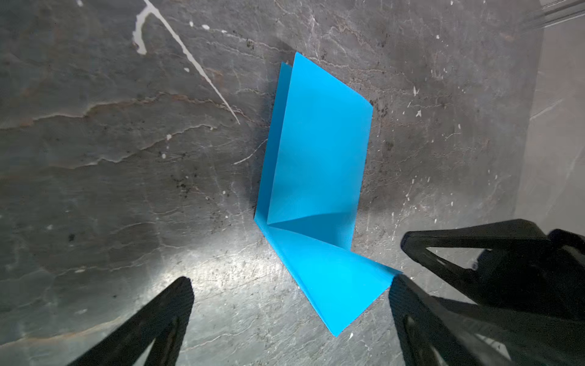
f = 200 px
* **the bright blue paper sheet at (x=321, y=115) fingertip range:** 102 mm
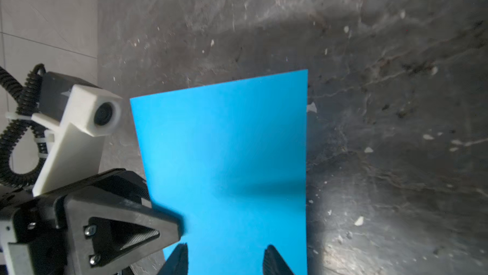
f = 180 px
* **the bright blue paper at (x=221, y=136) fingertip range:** 61 mm
